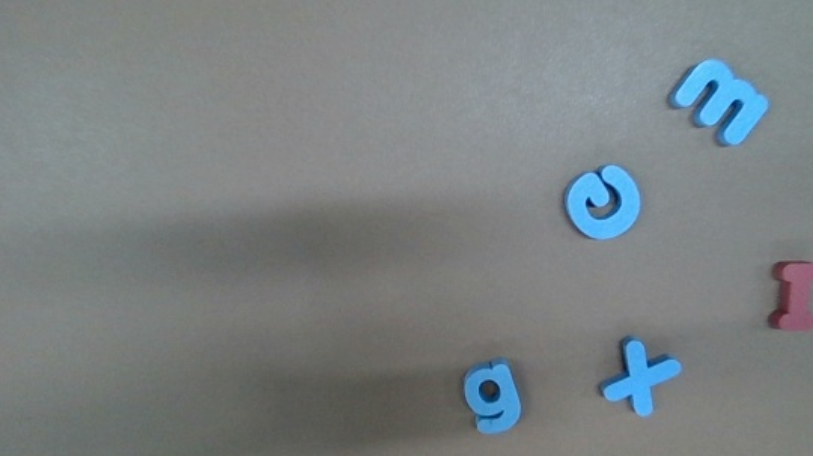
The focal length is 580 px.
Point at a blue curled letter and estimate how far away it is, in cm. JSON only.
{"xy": [593, 188], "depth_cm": 25.6}
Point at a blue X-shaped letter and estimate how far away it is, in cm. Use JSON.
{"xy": [633, 384], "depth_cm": 27.1}
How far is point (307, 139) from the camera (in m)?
0.257
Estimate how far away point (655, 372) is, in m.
0.270
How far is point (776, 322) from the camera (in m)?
0.267
